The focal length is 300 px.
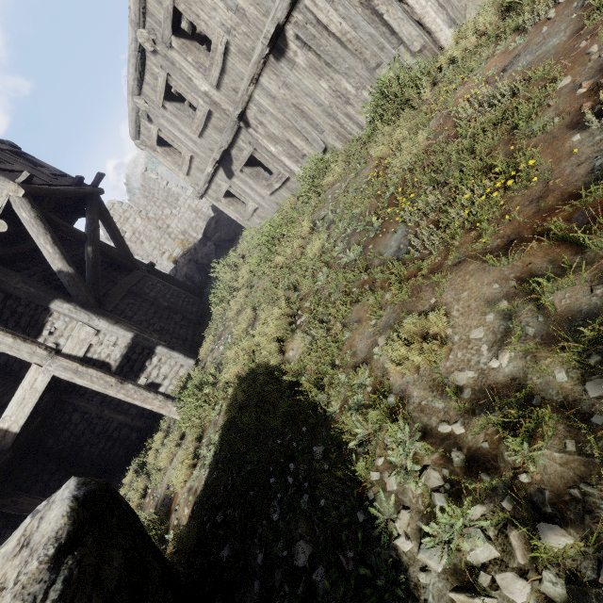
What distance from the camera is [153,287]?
1221 centimetres

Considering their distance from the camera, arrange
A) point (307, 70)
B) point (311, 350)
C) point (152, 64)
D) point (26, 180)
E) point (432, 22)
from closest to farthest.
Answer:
point (311, 350) < point (432, 22) < point (307, 70) < point (26, 180) < point (152, 64)

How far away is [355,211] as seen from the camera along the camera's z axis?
490 cm

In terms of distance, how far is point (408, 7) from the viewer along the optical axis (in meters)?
4.84

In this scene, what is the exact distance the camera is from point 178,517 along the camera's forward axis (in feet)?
15.1

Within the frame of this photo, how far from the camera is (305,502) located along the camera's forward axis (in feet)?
8.43

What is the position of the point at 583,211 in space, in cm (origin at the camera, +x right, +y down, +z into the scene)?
(182, -58, 194)

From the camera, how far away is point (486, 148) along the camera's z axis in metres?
3.07

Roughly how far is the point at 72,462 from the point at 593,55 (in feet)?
45.3

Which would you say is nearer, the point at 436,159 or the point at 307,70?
the point at 436,159

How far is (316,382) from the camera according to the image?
330 cm

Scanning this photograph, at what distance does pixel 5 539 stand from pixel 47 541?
1197cm

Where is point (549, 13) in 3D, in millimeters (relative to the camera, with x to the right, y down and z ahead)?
(2684, -3112, 3260)

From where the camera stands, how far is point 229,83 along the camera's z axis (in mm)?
7379

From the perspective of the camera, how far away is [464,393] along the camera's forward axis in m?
1.95

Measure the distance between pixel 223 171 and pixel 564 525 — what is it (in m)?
11.3

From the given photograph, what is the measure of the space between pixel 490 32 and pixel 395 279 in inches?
148

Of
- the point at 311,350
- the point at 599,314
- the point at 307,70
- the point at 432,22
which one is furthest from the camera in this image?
the point at 307,70

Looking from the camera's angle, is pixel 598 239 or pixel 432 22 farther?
pixel 432 22

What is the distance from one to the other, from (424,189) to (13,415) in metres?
8.95

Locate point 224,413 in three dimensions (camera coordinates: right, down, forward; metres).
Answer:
(-1.22, 1.77, 4.79)

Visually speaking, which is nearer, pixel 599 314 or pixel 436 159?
pixel 599 314

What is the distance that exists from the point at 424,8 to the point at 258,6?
3.05m
